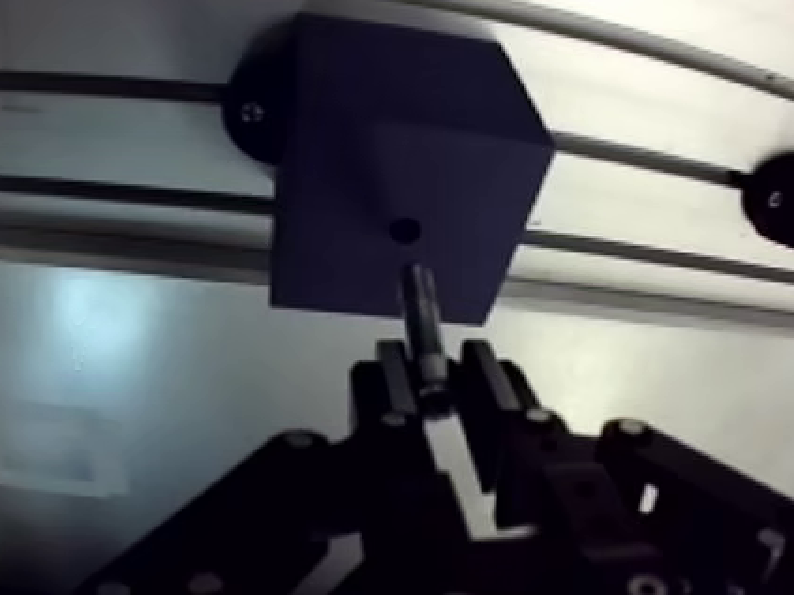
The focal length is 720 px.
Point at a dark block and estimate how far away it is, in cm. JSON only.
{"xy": [417, 154], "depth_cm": 19.6}
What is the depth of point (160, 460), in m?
0.406
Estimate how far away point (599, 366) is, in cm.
34.9
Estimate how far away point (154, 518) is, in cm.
45.8
